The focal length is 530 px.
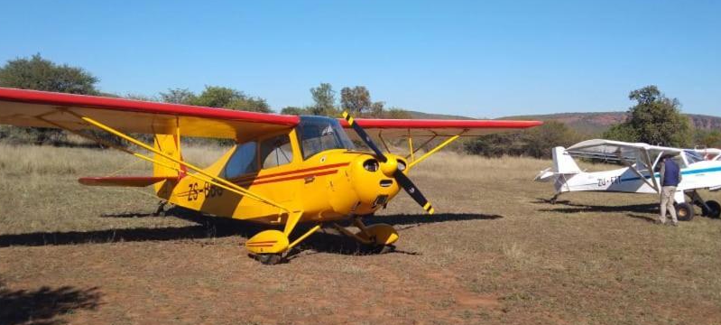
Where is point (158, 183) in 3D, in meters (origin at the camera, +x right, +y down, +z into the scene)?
(-4.23, 0.45, 11.42)

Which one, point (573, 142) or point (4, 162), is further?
point (573, 142)

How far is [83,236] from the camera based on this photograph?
9.00 m

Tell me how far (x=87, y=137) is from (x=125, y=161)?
45.4 feet

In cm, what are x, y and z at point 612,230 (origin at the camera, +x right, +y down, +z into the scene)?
(542, 146, 1097)

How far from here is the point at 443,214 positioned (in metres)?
12.9

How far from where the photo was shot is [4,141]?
24098 millimetres

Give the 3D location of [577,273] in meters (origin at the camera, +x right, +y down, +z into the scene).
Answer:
(2.95, 1.51, 6.93)

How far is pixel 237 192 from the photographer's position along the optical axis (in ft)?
27.8

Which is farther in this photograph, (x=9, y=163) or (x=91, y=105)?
(x=9, y=163)

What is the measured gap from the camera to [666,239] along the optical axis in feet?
32.2

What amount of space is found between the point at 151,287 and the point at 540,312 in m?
4.29

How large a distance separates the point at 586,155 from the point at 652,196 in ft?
20.5

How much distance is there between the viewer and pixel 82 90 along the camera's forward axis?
33.3m

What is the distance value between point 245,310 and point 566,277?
408 centimetres

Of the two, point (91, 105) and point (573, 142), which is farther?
point (573, 142)

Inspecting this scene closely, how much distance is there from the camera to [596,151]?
14.7 m

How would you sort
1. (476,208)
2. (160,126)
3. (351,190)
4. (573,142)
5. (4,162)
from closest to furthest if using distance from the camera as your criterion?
(351,190) → (160,126) → (476,208) → (4,162) → (573,142)

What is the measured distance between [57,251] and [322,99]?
149 ft

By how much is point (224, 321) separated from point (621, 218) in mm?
11298

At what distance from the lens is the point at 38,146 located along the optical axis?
2315 cm

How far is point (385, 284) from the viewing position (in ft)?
20.9

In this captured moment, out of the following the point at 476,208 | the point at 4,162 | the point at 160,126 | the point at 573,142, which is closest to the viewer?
the point at 160,126
